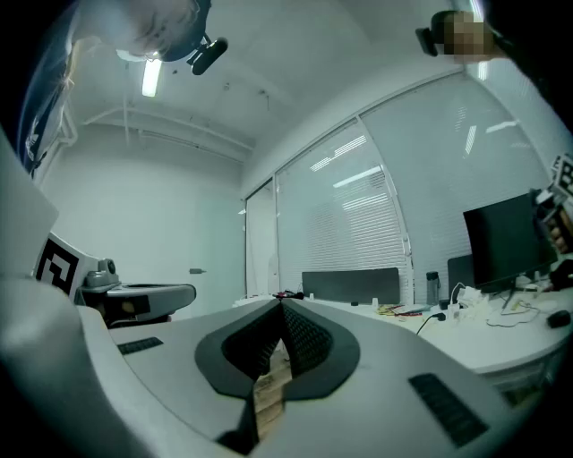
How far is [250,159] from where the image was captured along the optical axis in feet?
8.329

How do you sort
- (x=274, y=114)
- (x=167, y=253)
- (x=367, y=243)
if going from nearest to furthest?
(x=367, y=243)
(x=167, y=253)
(x=274, y=114)

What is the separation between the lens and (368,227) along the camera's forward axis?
0.887 meters

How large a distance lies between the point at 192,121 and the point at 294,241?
261.2 cm

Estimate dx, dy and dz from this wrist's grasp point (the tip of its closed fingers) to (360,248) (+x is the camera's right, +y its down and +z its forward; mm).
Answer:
(570, 65, 808)

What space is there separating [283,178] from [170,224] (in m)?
1.716

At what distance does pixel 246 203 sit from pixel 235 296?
66.00 inches

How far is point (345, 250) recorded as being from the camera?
100.5 centimetres

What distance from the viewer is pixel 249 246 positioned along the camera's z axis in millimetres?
2239

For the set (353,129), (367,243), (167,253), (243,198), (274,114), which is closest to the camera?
(367,243)

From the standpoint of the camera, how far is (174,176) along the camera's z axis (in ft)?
5.593

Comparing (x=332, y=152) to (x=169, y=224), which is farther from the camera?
(x=169, y=224)

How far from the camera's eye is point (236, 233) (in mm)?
2264

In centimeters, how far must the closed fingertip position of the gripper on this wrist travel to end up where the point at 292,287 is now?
135.8

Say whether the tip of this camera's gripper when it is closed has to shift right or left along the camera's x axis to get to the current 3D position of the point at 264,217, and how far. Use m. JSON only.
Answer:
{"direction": "left", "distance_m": 0.283}

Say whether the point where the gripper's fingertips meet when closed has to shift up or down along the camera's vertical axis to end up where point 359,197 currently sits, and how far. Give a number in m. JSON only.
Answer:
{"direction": "up", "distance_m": 0.329}

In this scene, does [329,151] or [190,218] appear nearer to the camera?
[329,151]

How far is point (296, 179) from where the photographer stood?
153.9 centimetres

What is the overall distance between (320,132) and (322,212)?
3.105ft

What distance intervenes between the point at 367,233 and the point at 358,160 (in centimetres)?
62.6

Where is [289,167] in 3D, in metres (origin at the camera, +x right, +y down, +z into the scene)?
(0.075, -0.845, 1.665)

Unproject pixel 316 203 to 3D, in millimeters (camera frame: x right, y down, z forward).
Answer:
(318, -281, 1280)

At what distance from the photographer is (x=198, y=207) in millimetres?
1909

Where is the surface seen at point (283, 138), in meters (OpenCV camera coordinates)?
(-0.008, -1.436, 1.816)

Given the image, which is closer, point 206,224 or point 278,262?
point 278,262

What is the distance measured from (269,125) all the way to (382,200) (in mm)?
2272

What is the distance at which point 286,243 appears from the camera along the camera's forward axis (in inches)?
59.52
